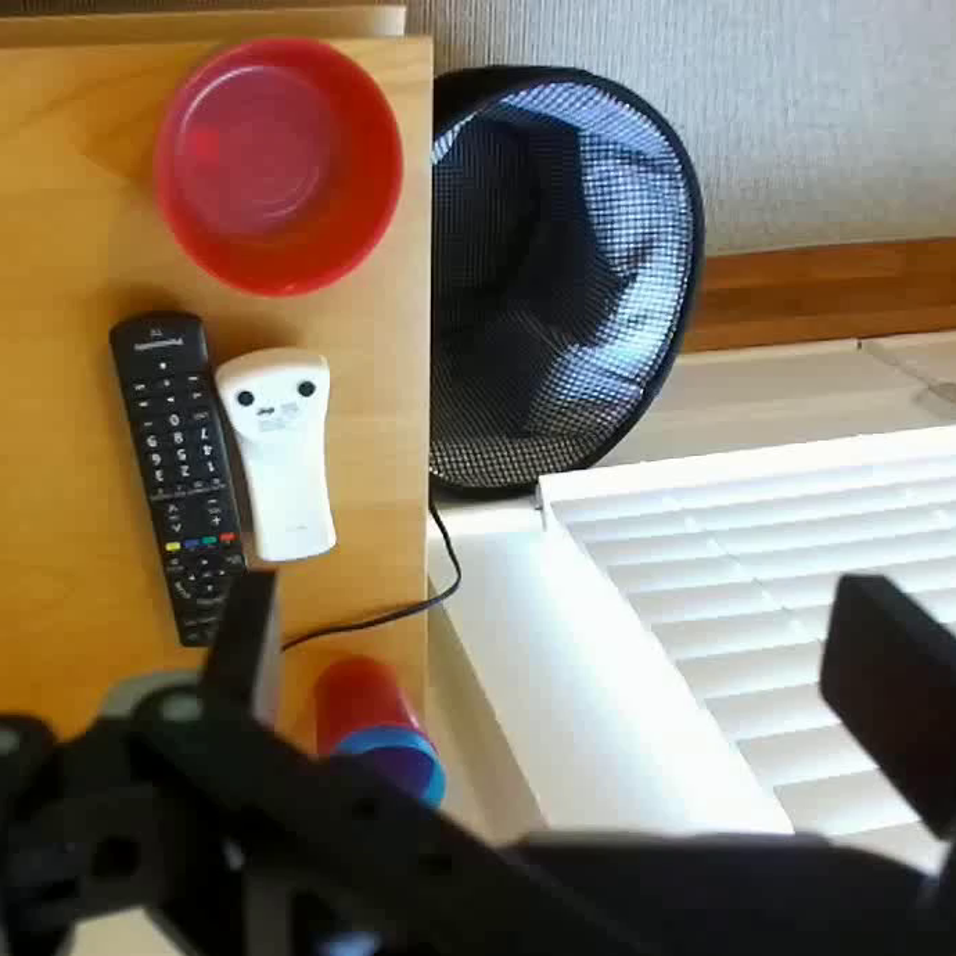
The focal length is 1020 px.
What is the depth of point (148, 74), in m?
0.50
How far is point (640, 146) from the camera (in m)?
0.95
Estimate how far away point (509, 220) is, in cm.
99.8
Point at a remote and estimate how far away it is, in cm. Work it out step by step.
Pixel: (158, 341)
Edges: (145, 486), (227, 468)
Apparent size = √((227 - 145)² + (486 - 468)²) = 84 px
Real size ≈ 4.8 cm
Distance from the camera = focal length × real size / apparent size = 1020 × 4.8 / 84 = 58.3 cm
